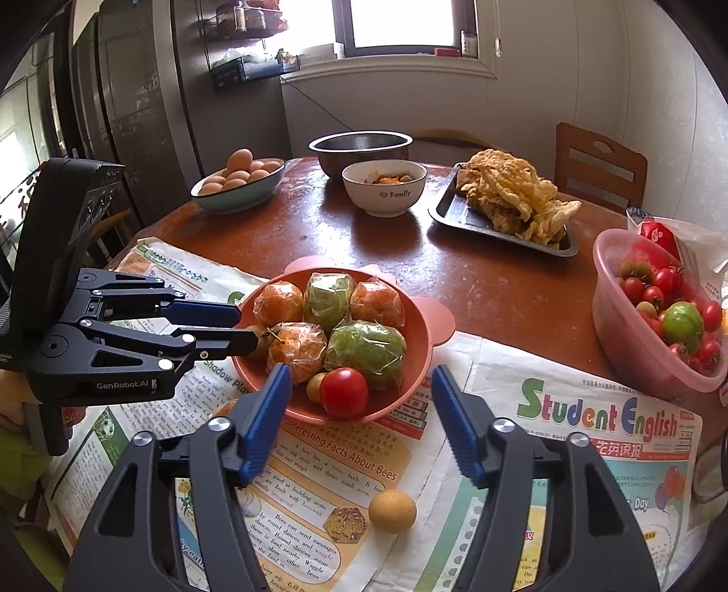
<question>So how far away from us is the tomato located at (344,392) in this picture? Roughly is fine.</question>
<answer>15cm</answer>
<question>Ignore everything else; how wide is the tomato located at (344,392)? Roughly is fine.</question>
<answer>3cm</answer>
